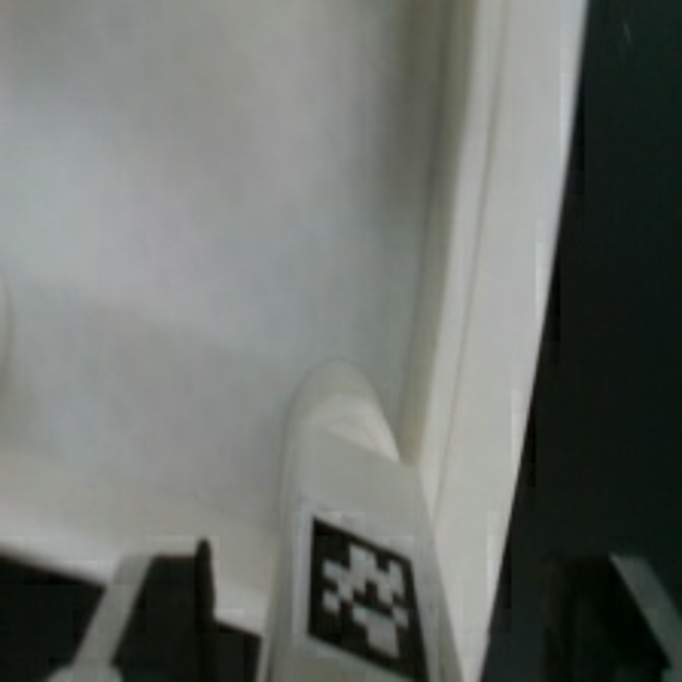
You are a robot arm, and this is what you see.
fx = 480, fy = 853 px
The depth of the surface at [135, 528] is 14.3 centimeters.
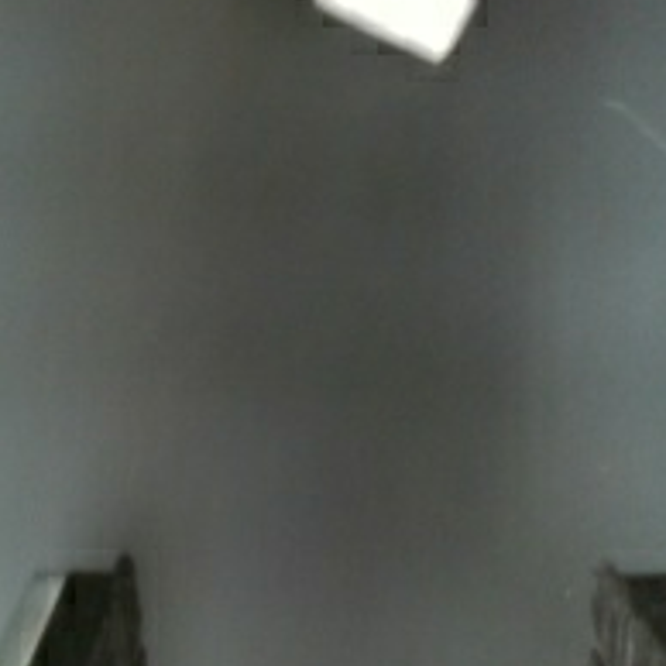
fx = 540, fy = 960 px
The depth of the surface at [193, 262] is 13.4 centimeters.
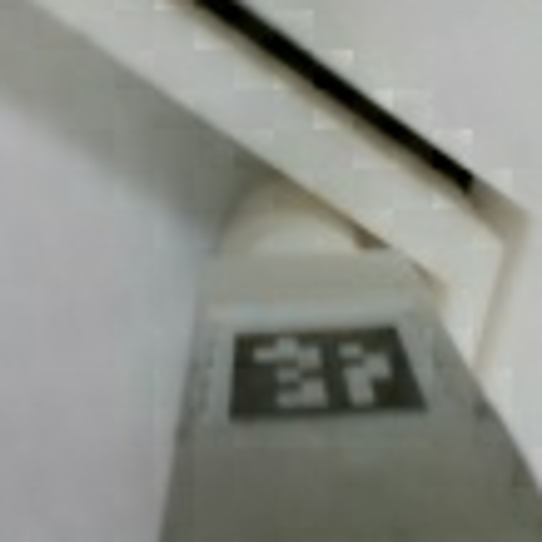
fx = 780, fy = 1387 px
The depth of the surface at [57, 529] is 15.9 centimeters.
